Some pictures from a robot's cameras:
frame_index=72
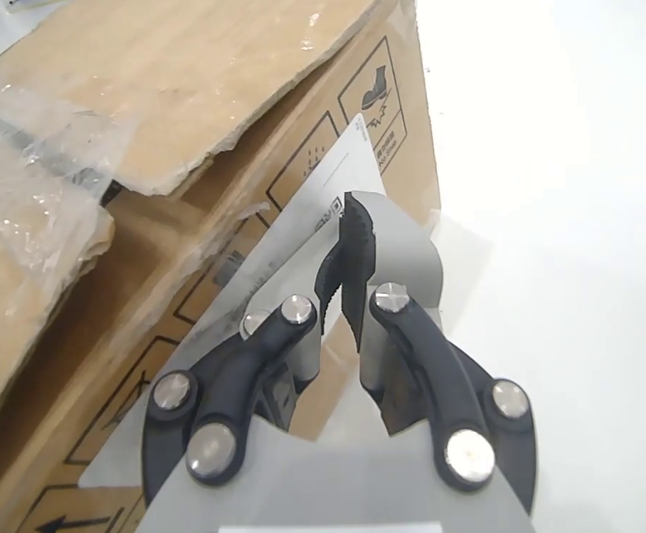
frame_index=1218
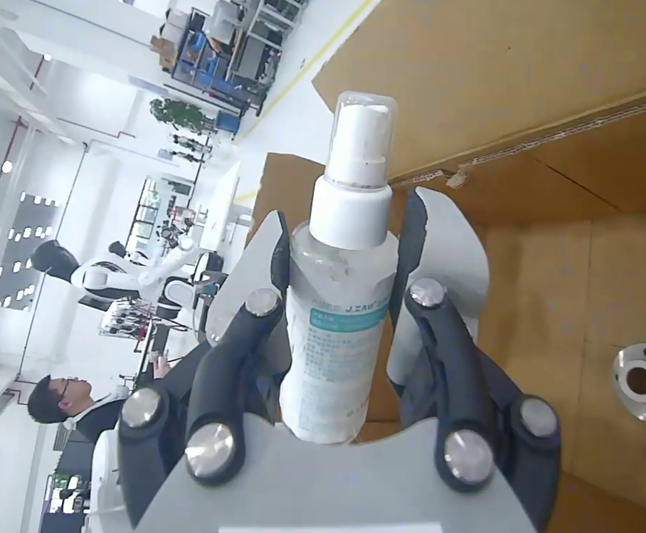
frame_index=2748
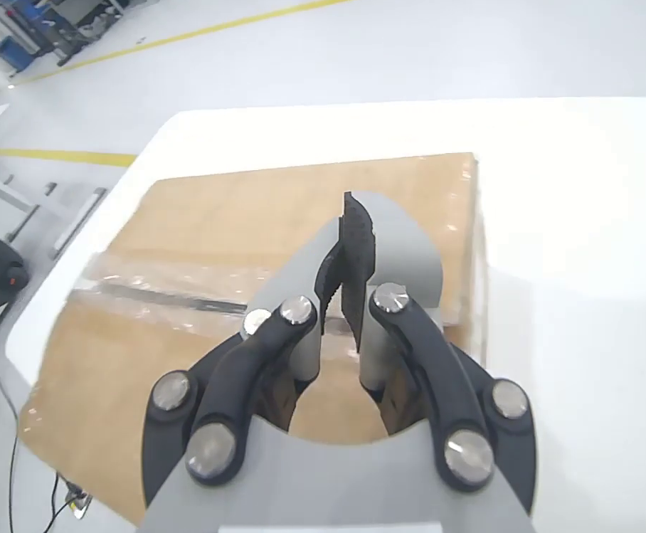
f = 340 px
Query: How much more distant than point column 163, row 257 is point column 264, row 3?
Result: 2125 mm
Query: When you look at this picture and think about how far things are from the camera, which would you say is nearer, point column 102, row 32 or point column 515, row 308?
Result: point column 515, row 308
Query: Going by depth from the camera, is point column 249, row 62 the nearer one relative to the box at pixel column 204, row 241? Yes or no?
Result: no
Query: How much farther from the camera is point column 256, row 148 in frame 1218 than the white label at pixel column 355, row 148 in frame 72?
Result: 4939 mm
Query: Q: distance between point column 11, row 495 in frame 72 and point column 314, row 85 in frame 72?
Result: 122 mm
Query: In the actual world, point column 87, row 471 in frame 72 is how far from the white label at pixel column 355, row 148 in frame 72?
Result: 120 mm
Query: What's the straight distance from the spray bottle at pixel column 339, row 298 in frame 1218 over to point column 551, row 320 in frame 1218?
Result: 290 mm
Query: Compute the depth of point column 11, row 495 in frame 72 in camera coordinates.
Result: 76 mm
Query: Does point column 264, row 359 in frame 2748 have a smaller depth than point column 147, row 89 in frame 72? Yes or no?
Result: yes
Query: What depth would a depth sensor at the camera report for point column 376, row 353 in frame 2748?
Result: 91 mm
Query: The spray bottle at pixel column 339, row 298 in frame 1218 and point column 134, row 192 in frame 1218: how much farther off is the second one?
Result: 7169 mm
